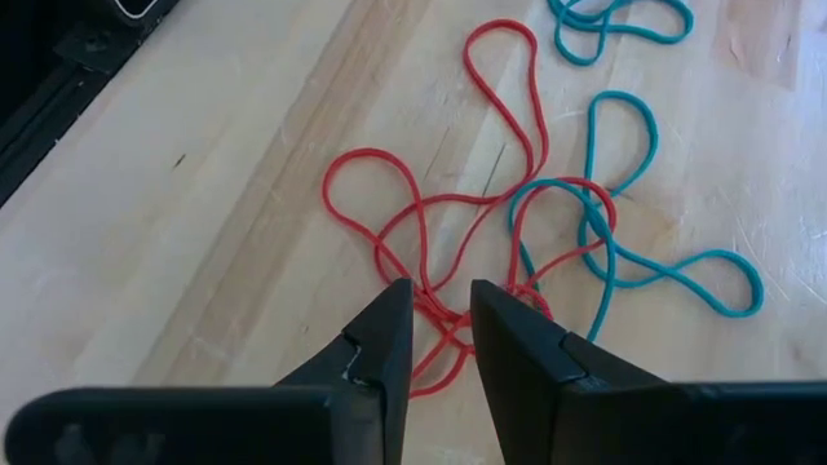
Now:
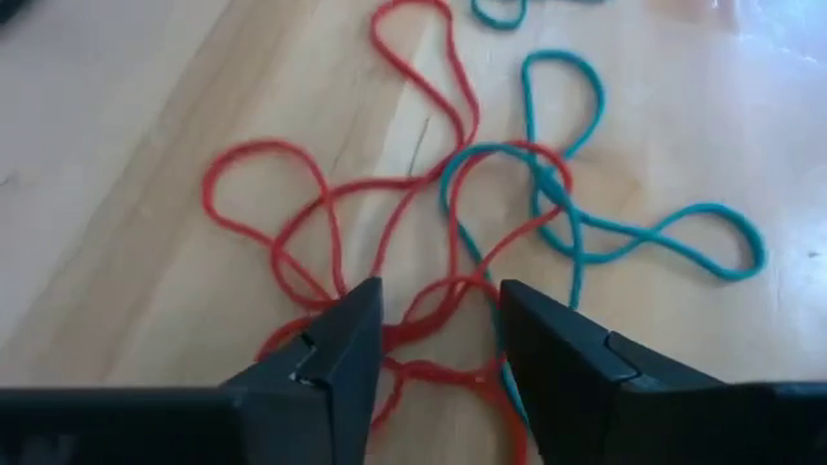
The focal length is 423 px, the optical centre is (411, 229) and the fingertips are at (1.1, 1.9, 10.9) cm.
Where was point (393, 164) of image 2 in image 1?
[472, 183]
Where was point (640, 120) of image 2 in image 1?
[683, 166]
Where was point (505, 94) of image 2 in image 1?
[573, 128]
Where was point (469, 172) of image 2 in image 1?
[533, 200]
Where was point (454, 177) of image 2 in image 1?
[520, 203]
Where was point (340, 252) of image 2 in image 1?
[426, 252]
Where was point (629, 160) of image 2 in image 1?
[667, 203]
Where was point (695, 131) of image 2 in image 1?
[730, 182]
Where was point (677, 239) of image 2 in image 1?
[691, 277]
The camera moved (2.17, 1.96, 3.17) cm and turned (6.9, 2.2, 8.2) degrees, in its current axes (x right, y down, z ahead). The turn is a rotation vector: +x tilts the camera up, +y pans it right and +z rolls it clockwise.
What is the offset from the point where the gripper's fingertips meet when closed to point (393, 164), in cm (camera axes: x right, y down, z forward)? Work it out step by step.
Same point in image 1: (472, 183)
Lens distortion: small
With the camera's turn undone = (472, 183) rotated by (-6.9, -2.2, -8.2) degrees = (452, 227)
Parallax in y = 227 − 164 = 63 px
Pixels from centre = 227 − 229 = -2 px
Depth = (focal length × move down − pixels from centre × move ahead) ÷ parallax = (423 × 1.96 − (-2) × 3.17) ÷ 63 = (829.08 − (-6.34)) ÷ 63 = 835.42 ÷ 63 = 13.3 cm
Right of the camera = (x − centre x) × depth ÷ focal length = (393 − 411) × 13.3 ÷ 423 = -0.6 cm
Down from the camera = (y − centre y) × depth ÷ focal length = (164 − 229) × 13.3 ÷ 423 = -2.0 cm
From the fingertips = (right, down, depth) − fingertips = (-0.6, -2.0, 13.3) − (1.1, 1.9, 10.9) = (-1.7, -3.9, 2.4) cm
If I closed now, would that point be between the fingertips? no
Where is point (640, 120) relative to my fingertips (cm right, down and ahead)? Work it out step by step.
Same point in image 1: (683, 166)
Lens distortion: small
With the camera's turn undone = (683, 166) rotated by (-6.9, -2.2, -8.2) degrees = (649, 183)
Parallax in y = 183 − 120 = 63 px
Pixels from centre = 183 − 229 = -46 px
Depth = (focal length × move down − pixels from centre × move ahead) ÷ parallax = (423 × 1.96 − (-46) × 3.17) ÷ 63 = (829.08 − (-145.82)) ÷ 63 = 974.9 ÷ 63 = 15.5 cm
Right of the camera = (x − centre x) × depth ÷ focal length = (640 − 411) × 15.5 ÷ 423 = 8.4 cm
Down from the camera = (y − centre y) × depth ÷ focal length = (120 − 229) × 15.5 ÷ 423 = -4.0 cm
From the fingertips = (right, down, depth) − fingertips = (8.4, -4.0, 15.5) − (1.1, 1.9, 10.9) = (7.3, -5.9, 4.6) cm
If I closed now, would that point be between the fingertips? no
